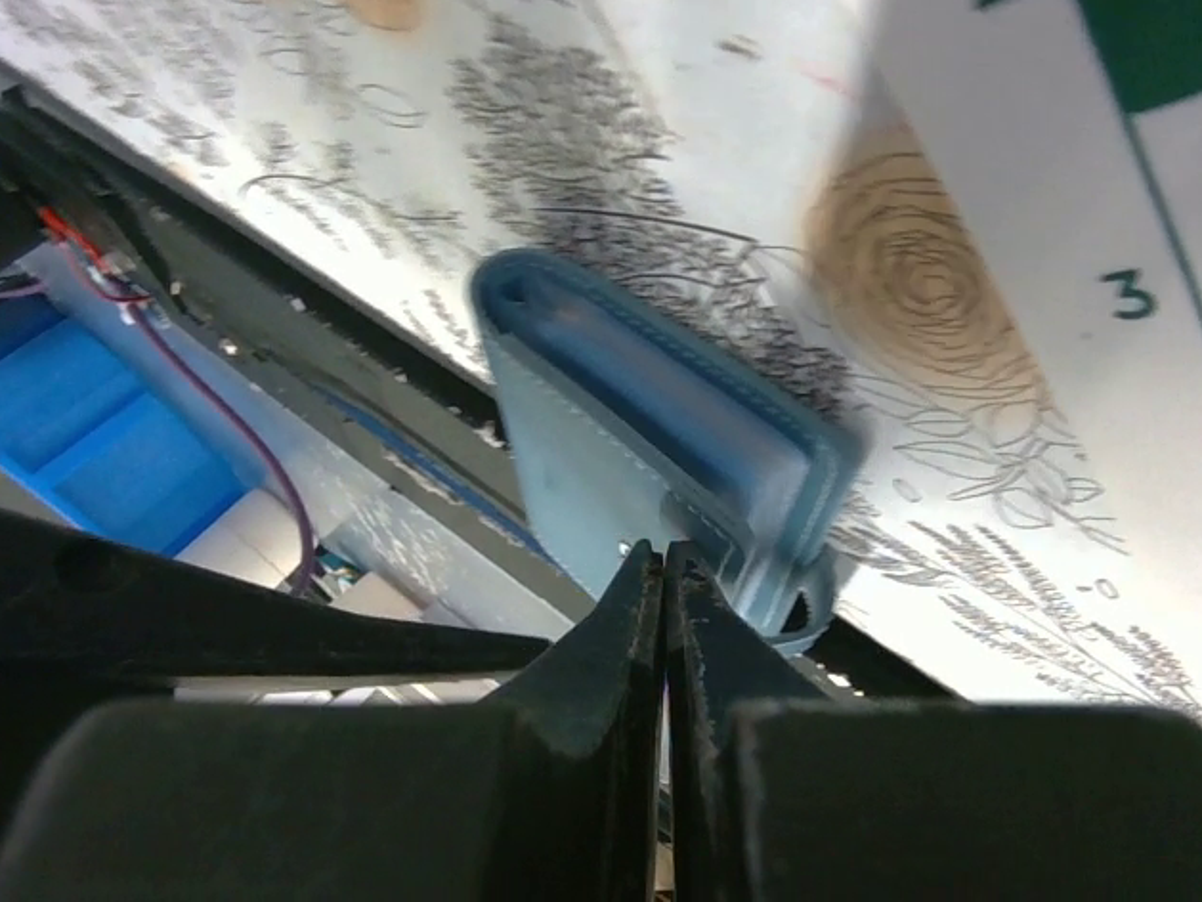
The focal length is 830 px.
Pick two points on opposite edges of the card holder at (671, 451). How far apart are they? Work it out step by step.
Physical span ≈ 8.0 cm
Edge pixels: (494, 374), (831, 576)
Span in the image = √((831 − 494)² + (576 − 374)²) = 393 px
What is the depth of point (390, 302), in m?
0.228
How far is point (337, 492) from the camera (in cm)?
49.2
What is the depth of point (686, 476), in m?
0.145
